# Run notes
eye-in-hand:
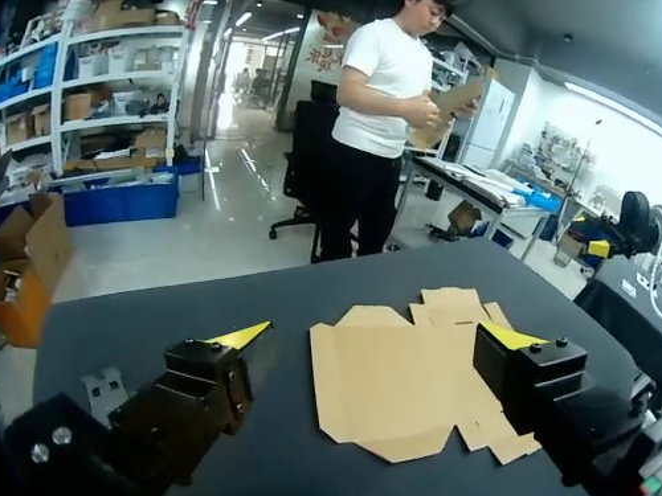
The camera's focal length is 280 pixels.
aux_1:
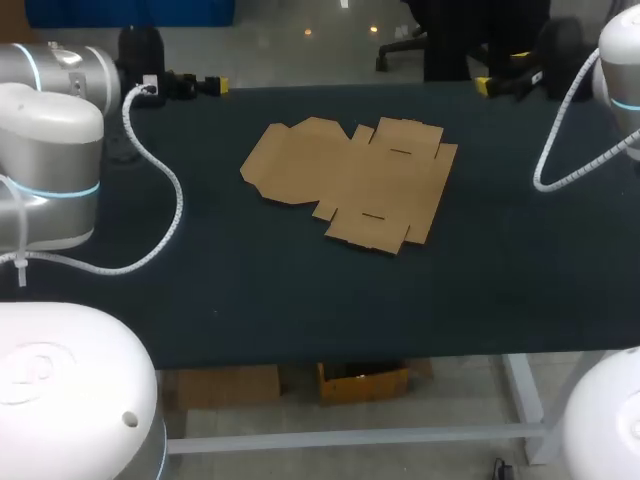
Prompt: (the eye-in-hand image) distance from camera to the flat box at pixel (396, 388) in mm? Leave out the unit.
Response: 344

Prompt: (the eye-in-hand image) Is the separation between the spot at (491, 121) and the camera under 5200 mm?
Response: yes

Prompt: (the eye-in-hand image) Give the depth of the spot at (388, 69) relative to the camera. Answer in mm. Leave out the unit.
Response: 818

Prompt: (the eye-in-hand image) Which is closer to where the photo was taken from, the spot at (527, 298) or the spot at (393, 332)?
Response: spot at (393, 332)

